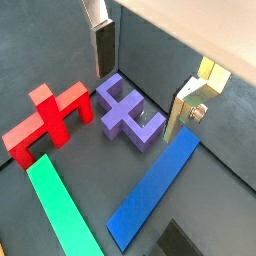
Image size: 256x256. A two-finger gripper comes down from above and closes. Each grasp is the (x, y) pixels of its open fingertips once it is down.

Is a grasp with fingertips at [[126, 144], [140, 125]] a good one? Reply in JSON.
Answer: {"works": true}

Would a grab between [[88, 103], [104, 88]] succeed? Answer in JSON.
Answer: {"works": false, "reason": "finger_hits_object"}

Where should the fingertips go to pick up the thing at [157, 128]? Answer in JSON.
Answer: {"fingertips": [[121, 140], [138, 122]]}

